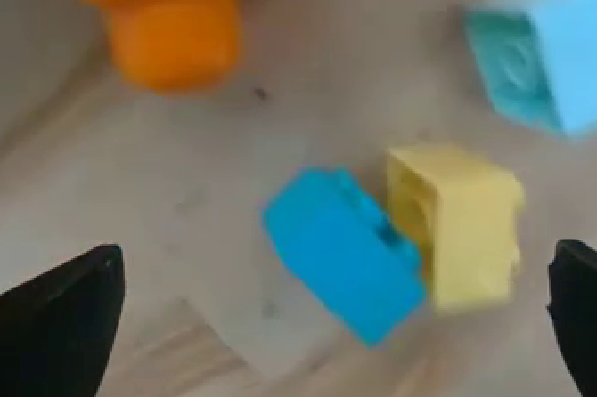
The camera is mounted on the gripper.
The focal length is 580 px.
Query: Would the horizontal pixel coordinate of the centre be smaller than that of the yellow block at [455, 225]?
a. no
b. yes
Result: b.
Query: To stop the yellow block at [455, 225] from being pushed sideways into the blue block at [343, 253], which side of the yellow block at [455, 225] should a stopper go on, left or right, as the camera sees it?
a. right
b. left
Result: b.
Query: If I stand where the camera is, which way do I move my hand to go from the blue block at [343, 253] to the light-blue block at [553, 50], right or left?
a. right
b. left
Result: a.
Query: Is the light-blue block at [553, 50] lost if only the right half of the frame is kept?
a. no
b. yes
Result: a.
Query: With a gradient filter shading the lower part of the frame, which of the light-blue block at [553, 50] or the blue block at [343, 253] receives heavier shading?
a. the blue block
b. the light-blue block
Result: a.
